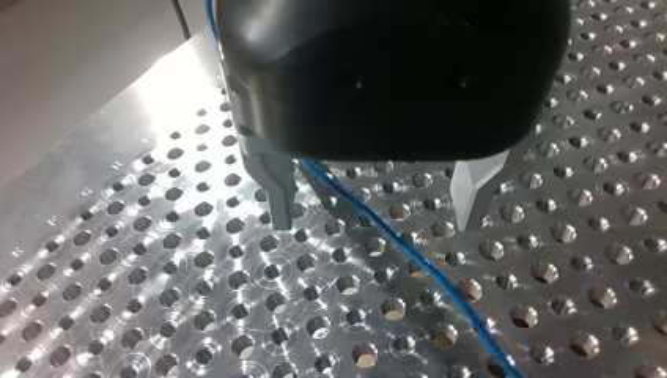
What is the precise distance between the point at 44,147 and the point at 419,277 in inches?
8.73

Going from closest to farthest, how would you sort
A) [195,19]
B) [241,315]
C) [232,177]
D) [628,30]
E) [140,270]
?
[241,315]
[140,270]
[232,177]
[628,30]
[195,19]

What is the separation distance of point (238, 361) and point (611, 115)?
7.59 inches

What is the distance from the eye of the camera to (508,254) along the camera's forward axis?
7.19 inches

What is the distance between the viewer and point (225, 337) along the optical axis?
179 millimetres

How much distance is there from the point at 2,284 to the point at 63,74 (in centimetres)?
16.2

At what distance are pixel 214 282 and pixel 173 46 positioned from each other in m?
0.192

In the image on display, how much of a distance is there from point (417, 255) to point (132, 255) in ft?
0.405

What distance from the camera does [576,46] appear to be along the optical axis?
0.828 ft

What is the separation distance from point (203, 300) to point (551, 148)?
16.2 cm

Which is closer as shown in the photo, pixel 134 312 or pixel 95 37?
pixel 134 312

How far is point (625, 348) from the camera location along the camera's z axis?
0.155 m

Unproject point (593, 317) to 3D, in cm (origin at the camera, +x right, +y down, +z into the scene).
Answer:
(8.6, 3.8, 16.3)

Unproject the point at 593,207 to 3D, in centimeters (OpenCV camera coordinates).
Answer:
(10.1, 0.1, 19.0)

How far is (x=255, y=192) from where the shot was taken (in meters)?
0.223

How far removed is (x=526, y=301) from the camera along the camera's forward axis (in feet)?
0.557

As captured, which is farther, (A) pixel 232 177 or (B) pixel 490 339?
(A) pixel 232 177

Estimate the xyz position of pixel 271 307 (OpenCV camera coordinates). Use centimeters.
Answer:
(-2.6, 4.0, 18.4)

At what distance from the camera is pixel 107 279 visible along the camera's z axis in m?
0.204

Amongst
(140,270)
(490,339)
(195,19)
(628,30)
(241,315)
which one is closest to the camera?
(490,339)

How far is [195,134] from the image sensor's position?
0.838 ft

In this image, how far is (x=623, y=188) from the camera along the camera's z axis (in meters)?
0.193

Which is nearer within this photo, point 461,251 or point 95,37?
point 461,251
